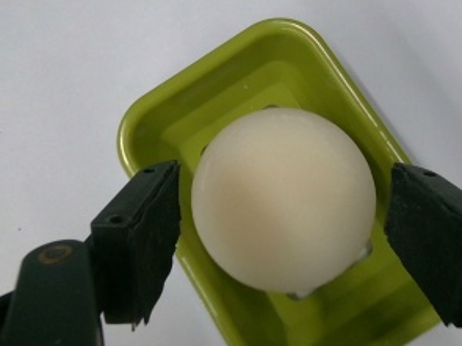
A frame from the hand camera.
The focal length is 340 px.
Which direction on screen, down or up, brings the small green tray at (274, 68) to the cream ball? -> down
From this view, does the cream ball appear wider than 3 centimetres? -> yes
